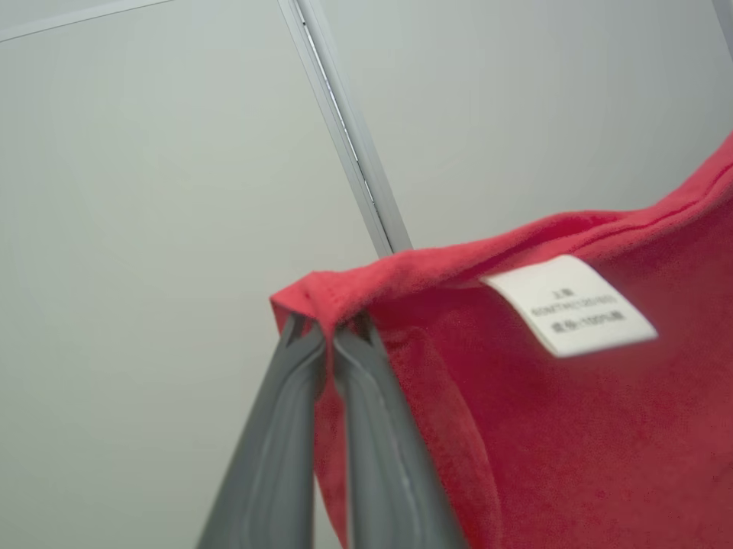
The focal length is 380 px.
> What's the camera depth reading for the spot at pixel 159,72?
569 mm.
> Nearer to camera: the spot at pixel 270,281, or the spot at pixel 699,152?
The spot at pixel 270,281.
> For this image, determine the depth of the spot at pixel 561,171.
802 mm.
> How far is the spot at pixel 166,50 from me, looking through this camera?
573 mm.
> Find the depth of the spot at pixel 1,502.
499 mm.
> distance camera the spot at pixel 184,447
584 mm.
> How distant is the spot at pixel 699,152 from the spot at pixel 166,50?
1098 mm.
